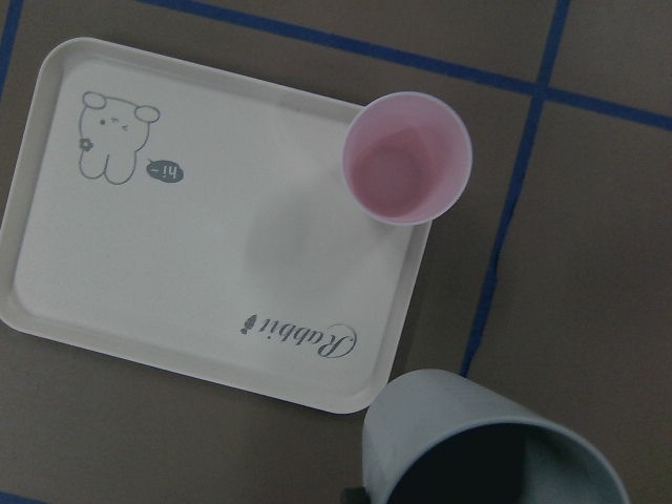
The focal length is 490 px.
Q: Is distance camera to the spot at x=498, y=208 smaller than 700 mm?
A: Yes
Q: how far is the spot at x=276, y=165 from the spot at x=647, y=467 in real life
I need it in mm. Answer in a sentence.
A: They're about 384 mm apart.
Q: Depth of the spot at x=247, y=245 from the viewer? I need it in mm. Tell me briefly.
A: Roughly 380 mm from the viewpoint.
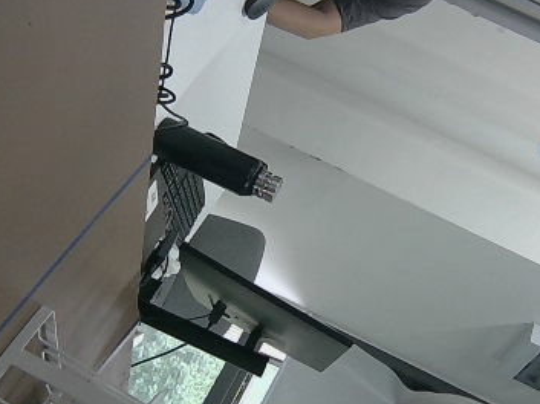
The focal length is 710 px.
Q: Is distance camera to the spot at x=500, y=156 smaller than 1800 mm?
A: No
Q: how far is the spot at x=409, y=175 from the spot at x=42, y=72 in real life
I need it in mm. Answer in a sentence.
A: They're about 2113 mm apart.
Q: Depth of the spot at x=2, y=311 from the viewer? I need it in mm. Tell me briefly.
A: Roughly 701 mm from the viewpoint.
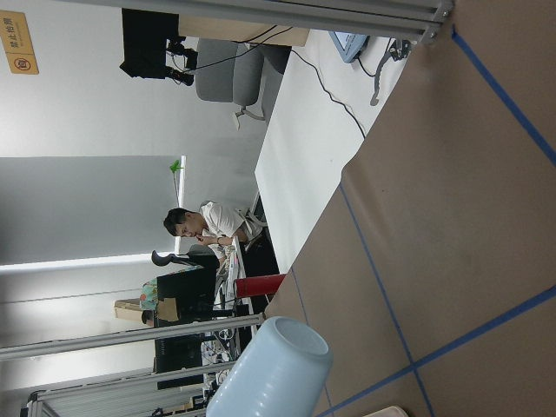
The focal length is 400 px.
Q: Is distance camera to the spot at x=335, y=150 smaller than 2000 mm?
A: Yes
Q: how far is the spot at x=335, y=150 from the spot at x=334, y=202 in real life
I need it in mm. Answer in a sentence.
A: They're about 255 mm apart.
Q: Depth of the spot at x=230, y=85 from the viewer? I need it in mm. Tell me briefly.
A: Roughly 2687 mm from the viewpoint.
